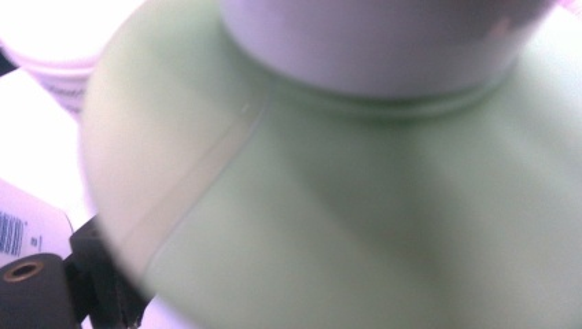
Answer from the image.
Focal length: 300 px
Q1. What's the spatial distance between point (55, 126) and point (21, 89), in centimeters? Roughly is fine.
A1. 7 cm

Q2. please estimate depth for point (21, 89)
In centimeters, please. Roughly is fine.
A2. 30 cm

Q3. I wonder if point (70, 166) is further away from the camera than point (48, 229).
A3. yep

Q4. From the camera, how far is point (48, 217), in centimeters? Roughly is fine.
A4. 20 cm

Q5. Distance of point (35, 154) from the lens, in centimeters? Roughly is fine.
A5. 26 cm

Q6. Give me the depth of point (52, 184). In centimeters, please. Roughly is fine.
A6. 24 cm

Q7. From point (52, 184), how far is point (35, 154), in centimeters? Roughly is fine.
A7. 4 cm

